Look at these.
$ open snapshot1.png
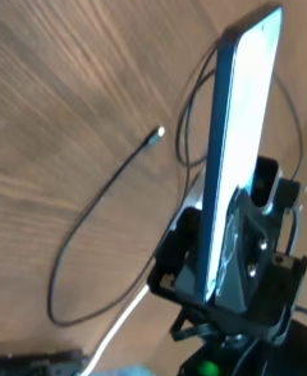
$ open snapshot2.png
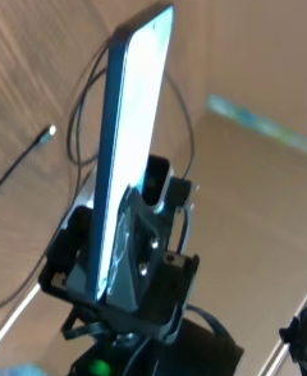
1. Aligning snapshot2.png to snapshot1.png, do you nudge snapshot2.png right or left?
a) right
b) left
a
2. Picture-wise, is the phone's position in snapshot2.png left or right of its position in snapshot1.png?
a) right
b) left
b
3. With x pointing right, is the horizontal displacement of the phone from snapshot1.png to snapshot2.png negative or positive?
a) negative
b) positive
a
